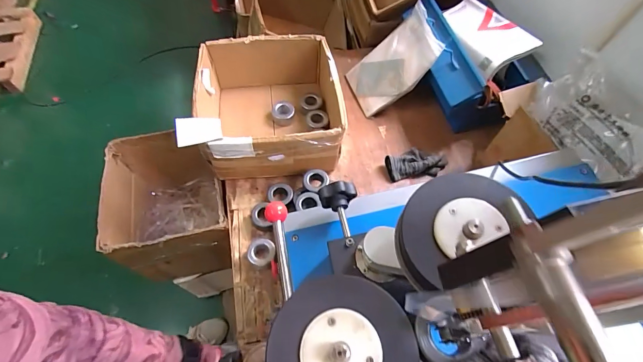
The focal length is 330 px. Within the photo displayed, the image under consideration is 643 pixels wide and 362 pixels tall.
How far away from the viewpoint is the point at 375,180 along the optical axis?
34.88 inches

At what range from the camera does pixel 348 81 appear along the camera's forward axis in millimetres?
1024

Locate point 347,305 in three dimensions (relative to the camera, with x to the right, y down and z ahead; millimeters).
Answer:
(24, 115, 302)

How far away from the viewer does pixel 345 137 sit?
0.905m

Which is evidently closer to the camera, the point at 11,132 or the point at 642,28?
the point at 642,28

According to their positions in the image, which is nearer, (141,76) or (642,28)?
(642,28)

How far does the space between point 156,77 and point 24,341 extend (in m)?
2.003

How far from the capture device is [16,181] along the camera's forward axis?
1674 millimetres

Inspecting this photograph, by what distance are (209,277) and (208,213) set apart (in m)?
0.289

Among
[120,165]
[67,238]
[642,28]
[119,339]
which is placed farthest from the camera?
[67,238]

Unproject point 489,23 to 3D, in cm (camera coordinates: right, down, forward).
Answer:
(43.5, -40.9, 84.7)

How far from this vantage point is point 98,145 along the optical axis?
1.785 metres

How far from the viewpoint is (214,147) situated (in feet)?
2.269

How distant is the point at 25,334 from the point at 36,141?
1.928 m

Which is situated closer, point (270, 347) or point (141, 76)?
point (270, 347)

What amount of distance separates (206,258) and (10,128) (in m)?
1.544

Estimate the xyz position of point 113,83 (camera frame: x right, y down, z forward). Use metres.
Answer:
(-1.200, -0.564, 1.889)

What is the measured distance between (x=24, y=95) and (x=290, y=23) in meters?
1.484

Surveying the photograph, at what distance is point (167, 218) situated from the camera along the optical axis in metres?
1.012

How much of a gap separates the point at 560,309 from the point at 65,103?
2.265 m

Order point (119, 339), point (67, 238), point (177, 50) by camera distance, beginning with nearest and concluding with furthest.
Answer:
point (119, 339) < point (67, 238) < point (177, 50)

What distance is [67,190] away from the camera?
173.5 centimetres

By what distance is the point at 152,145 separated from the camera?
91.1 centimetres
